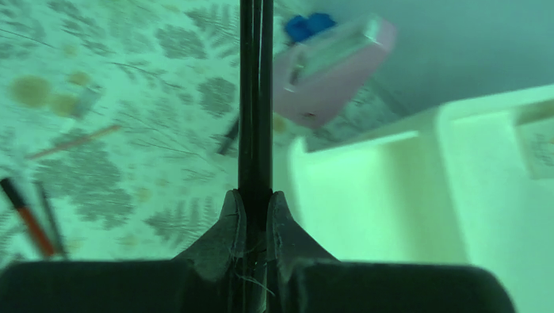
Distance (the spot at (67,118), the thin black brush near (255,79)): 37.5 centimeters
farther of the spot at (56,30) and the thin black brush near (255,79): the spot at (56,30)
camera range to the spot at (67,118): 40.0 centimeters
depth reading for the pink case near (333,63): 41.1 centimeters
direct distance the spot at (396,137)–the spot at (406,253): 13.2 centimeters
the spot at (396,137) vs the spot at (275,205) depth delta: 19.1 centimeters
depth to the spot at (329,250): 34.0 centimeters
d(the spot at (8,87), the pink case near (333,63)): 38.3 centimeters
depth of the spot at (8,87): 38.0 centimeters
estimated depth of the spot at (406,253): 36.3 centimeters
